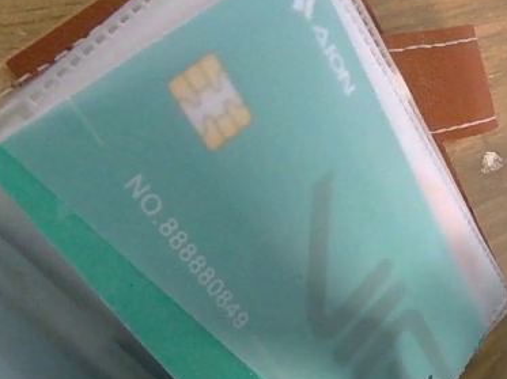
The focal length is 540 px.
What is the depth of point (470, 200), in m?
0.130
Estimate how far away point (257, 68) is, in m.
0.076
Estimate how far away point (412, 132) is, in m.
0.096
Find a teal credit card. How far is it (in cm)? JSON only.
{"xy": [226, 185], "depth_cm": 7.5}
